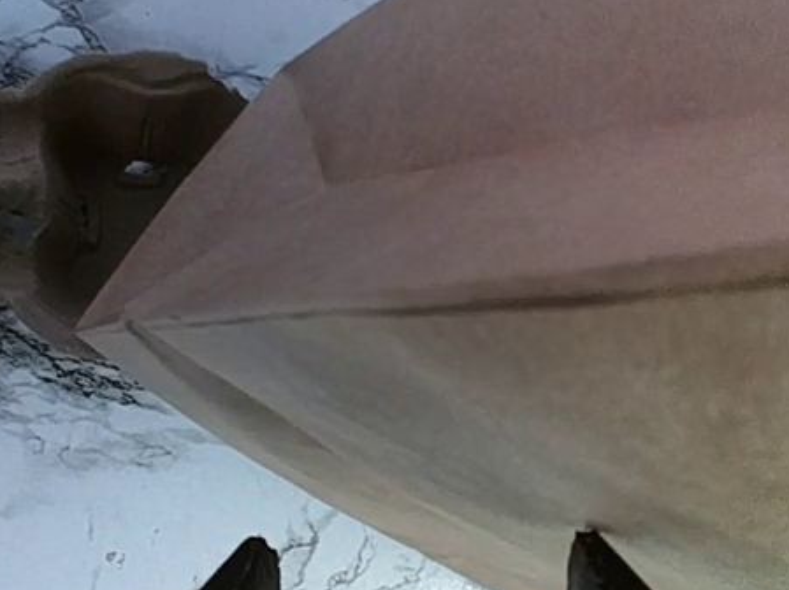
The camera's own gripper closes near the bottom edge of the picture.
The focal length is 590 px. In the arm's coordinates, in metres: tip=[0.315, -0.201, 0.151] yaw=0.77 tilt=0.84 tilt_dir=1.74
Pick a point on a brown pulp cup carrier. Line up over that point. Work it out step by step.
Brown pulp cup carrier: at (4, 218)
Spot straight below the gripper: (225, 467)
Error right in the picture ≈ -0.086 m
Error up in the picture ≈ 0.079 m
Picture right, in the arm's axes = (cos(yaw), sin(yaw)) = (cos(0.77), sin(0.77)) = (0.718, 0.696)
Picture up, in the arm's axes = (-sin(yaw), cos(yaw)) = (-0.696, 0.718)
Move = error right · picture right + error up · picture up = -0.086 · (0.718, 0.696) + 0.079 · (-0.696, 0.718) = (-0.117, -0.003) m
Target = tip + move = (0.315, -0.201) + (-0.117, -0.003) = (0.198, -0.204) m
Distance to move = √((-0.117)² + (-0.003)²) = 0.117 m
Lined up before moving (within 0.02 m)? 0.117 ≥ 0.02, so no
